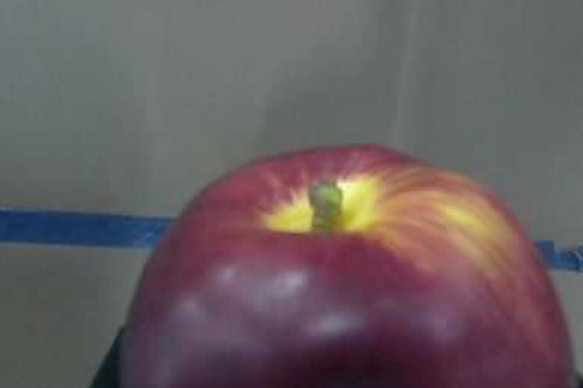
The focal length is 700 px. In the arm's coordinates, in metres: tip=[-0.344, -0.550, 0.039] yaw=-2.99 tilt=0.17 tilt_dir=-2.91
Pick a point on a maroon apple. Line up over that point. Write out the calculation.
Maroon apple: pixel (341, 298)
Going straight down, the gripper lands at: (324, 347)
Offset right in the image ≈ -0.004 m
Offset up in the image ≈ 0.025 m
Image right, in the arm's axes = (cos(yaw), sin(yaw)) = (cos(-2.99), sin(-2.99)) = (-0.989, -0.151)
Image up, in the arm's axes = (-sin(yaw), cos(yaw)) = (0.151, -0.989)
Move = offset right × image right + offset up × image up = -0.004 × (-0.989, -0.151) + 0.025 × (0.151, -0.989) = (0.008, -0.024) m
Target = tip + move = (-0.344, -0.550) + (0.008, -0.024) = (-0.336, -0.574) m
Length of the move = √(0.008² + (-0.024)²) = 0.025 m
Lined up to begin with (within 0.02 m)? 0.025 ≥ 0.02, so no
